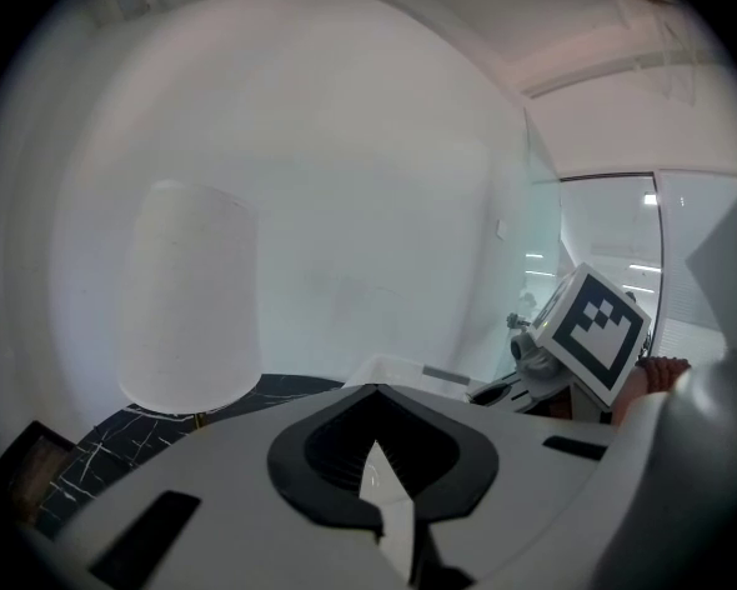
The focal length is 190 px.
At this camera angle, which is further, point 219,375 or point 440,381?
point 440,381

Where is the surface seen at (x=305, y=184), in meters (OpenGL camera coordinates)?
(-0.174, 0.302, -0.459)

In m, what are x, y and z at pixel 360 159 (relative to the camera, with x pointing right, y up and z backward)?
(-0.027, 0.414, -0.500)

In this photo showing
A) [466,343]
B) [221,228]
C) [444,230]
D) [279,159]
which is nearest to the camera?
[221,228]

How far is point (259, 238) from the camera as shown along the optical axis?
443mm

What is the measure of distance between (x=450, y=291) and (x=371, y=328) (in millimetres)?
372

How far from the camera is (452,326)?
0.79 metres

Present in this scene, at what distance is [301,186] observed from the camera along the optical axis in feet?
1.50

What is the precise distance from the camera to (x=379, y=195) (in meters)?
0.55

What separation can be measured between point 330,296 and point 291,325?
0.14 metres

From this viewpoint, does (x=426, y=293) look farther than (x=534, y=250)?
No

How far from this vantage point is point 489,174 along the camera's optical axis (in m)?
0.73

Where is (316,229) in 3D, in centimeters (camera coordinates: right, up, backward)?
(-14.4, 18.2, -49.7)

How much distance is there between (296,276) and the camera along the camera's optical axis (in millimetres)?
500

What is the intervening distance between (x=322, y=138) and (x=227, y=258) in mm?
522

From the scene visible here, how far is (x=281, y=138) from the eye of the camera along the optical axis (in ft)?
1.32

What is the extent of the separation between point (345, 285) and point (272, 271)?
0.21m

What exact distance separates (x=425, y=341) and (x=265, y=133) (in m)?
0.89

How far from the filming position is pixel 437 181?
2.044ft

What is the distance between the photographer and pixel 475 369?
95.2 cm

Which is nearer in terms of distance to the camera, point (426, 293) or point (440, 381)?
point (440, 381)

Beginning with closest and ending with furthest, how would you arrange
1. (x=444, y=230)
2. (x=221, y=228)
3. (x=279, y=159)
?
(x=221, y=228) < (x=279, y=159) < (x=444, y=230)

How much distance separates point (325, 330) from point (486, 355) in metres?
0.96
